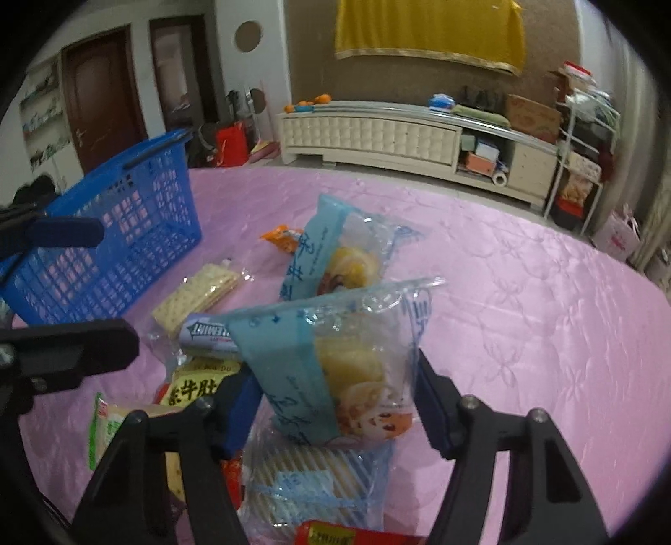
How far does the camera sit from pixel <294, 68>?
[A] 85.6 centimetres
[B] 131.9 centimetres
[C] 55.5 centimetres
B
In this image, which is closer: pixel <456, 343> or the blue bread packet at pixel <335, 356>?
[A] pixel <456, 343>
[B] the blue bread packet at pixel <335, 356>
B
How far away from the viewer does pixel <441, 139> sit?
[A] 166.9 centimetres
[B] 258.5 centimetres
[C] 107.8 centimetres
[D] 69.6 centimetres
C
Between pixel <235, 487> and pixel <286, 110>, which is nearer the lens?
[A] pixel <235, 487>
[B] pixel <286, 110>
A
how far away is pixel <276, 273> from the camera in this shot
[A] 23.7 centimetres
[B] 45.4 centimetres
A
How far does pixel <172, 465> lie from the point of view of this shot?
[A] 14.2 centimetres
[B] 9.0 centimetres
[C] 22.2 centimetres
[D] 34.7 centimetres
B
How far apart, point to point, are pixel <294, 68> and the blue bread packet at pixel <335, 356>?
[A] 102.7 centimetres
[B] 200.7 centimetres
B
